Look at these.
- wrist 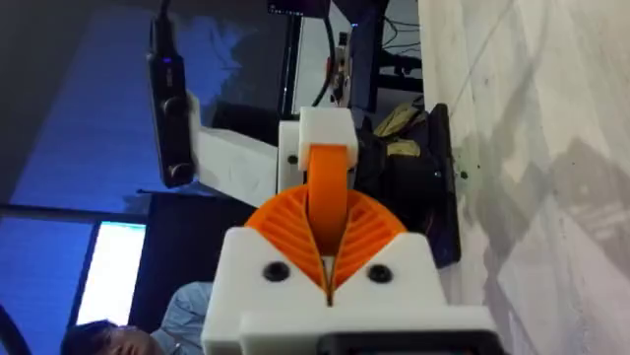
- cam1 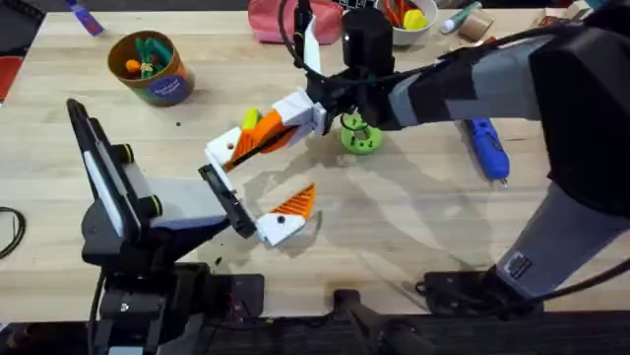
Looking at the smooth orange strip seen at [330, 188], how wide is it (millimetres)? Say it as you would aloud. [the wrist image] Twenty millimetres.
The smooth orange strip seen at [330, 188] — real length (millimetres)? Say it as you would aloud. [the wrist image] Fifty-five millimetres.
